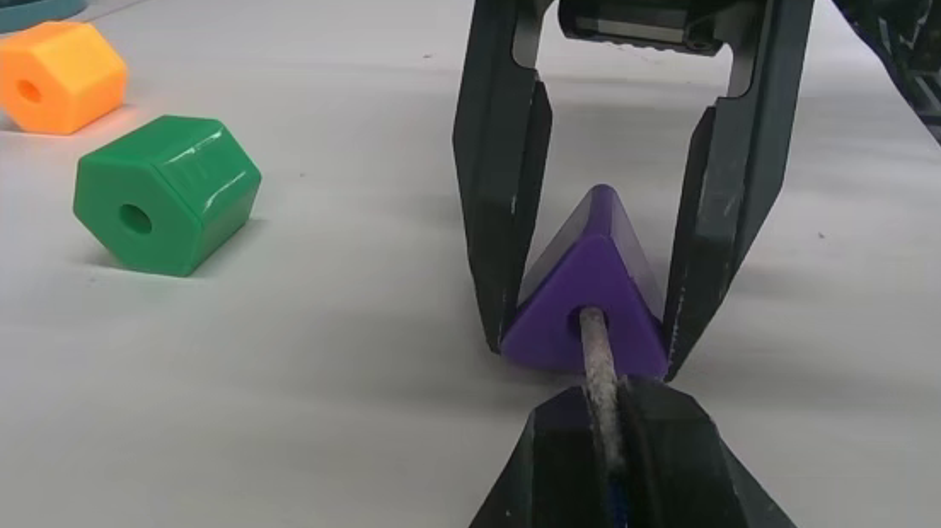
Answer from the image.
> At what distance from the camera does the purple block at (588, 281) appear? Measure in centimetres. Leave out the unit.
12
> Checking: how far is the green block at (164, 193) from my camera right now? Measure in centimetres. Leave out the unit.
15
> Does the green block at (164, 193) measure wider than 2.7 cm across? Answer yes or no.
Yes
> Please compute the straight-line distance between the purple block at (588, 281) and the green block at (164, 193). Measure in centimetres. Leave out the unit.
10
